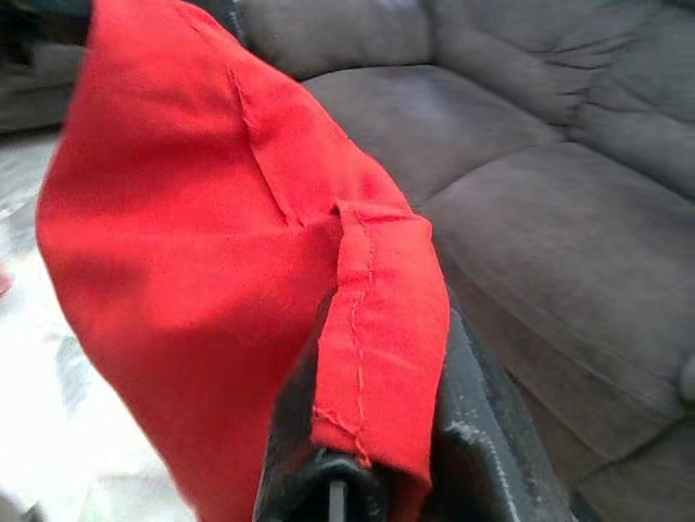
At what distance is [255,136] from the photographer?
0.124 meters

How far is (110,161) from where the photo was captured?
13.2cm

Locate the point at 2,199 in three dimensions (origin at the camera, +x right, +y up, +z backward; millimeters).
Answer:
(-971, 157, -1229)

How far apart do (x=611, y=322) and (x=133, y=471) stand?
2.792 feet

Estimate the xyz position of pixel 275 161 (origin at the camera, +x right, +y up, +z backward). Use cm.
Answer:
(-2.0, 2.6, -12.0)

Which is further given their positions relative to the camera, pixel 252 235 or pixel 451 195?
pixel 451 195

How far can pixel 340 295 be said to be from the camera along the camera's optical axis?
69 mm

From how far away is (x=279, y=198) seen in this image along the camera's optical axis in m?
0.115

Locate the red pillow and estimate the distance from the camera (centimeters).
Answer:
(369,325), 6.2 centimeters

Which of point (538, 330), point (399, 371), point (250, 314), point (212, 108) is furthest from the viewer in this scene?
point (538, 330)

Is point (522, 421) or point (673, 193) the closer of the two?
point (522, 421)

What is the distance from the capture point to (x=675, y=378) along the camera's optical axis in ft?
1.841

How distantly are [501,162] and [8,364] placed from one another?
1101 millimetres

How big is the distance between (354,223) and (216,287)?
0.043m

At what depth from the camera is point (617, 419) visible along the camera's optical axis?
0.615 meters

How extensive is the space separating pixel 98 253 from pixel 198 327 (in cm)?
4.9

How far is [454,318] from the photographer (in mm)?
68

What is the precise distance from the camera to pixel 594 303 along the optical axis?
0.638m
